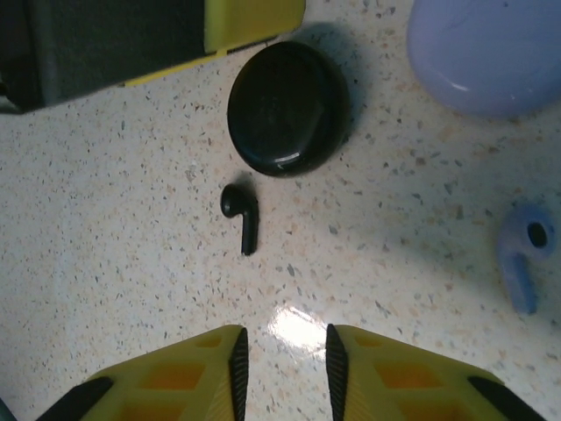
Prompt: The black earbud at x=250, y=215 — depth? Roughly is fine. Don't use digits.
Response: Fifteen centimetres.

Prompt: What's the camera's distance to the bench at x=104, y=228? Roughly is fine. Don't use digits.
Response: Twenty-two centimetres.

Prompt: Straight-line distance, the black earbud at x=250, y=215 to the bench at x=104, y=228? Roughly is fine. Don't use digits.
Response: Twelve centimetres.

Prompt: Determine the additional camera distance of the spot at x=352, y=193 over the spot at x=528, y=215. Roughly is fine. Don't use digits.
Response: Four centimetres.

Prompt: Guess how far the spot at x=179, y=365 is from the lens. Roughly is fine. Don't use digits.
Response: Seven centimetres.

